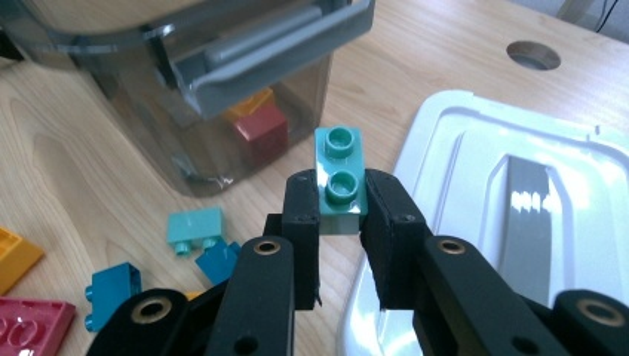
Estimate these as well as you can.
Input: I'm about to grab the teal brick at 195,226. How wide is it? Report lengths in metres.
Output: 0.023 m
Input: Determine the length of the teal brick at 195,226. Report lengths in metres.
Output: 0.032 m
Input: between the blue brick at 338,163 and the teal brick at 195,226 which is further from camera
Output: the teal brick
